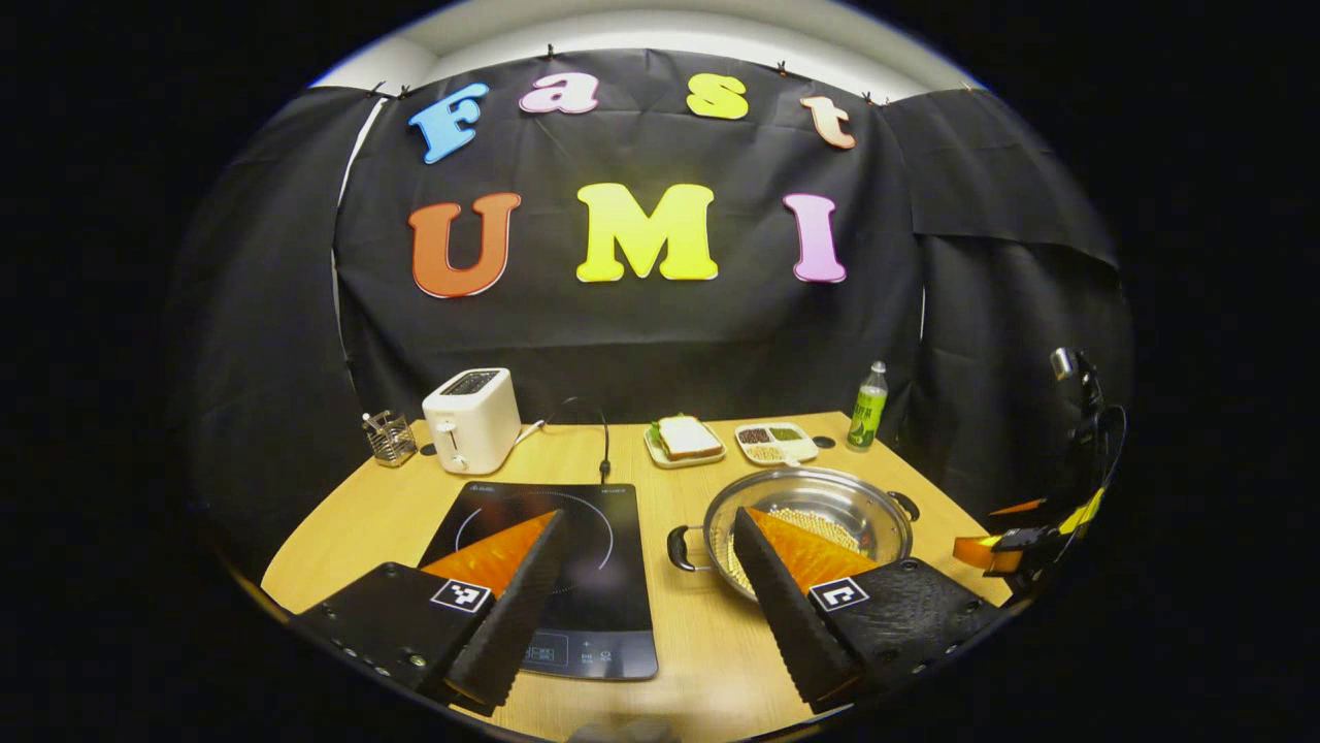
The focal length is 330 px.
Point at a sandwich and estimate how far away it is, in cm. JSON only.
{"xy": [685, 437], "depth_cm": 62.1}
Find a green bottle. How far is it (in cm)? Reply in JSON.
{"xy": [872, 393], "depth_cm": 52.7}
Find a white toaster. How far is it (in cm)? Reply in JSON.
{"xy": [469, 409], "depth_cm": 47.8}
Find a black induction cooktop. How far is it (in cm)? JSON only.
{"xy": [584, 612], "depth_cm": 23.5}
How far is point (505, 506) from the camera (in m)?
0.388
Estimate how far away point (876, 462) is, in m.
0.515
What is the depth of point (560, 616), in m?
0.226
